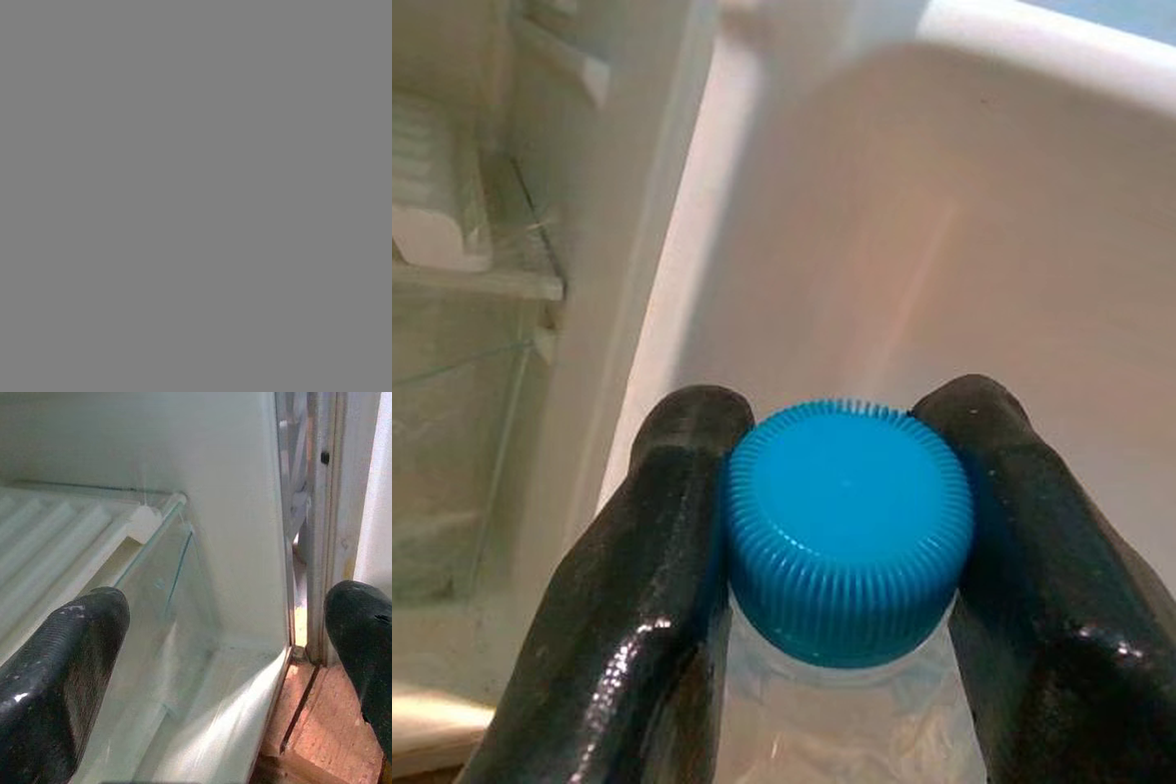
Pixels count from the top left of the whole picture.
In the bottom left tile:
What depth would a depth sensor at the camera report for the surface at (92, 644)? No need to be exact.
Answer: 73 mm
How far does the surface at (117, 537) lie from the point of view of this shot? No need to be exact.
Answer: 216 mm
At what distance from the camera does the surface at (155, 448) appear? No need to be exact.
Answer: 248 mm
Which of the surface at (126, 540) and the surface at (274, 582) is at the front, depth-wise?
Answer: the surface at (126, 540)
Looking at this photo, what's the depth of the surface at (246, 771)? No need to be exact.
Answer: 321 mm
Range to the surface at (358, 553)? No need to be exact.
Answer: 254 mm
